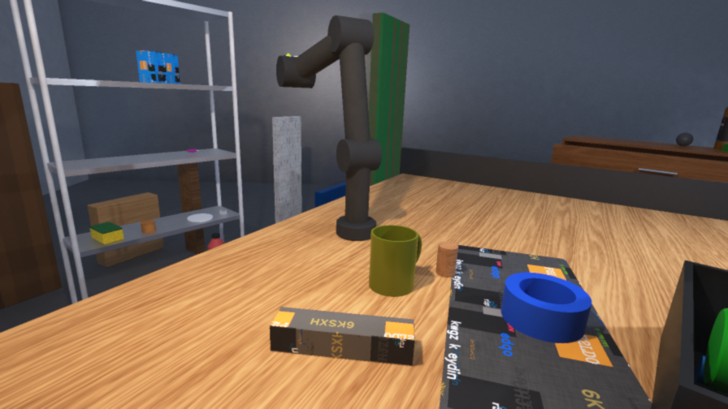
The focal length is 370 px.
Operator: Quick one: depth of the mug near (393, 260)? Tell me briefly.
Robot: 0.586 m.
Operator: Who's farther from the camera here, the cylinder near (447, 259) or the box near (343, 335)? Tell me briefly.
Robot: The cylinder, it's more distant.
Operator: Checking: how far is point (15, 150) from my camera right now? Tell me briefly.
Robot: 1.537 m from the camera.
Operator: How far away from the viewer does point (307, 343) sit? Tell me briefly.
Robot: Point (307, 343) sits about 0.457 m away.
Operator: What's the distance from my viewpoint to point (175, 285)? Tell me briefly.
Robot: Depth: 0.613 m.
Operator: I'd like the distance from the camera to point (348, 221). Tell me briefly.
Robot: 0.837 m from the camera.
Operator: At what distance from the camera does point (283, 121) appear? Tell me briefly.
Robot: 2.254 m.
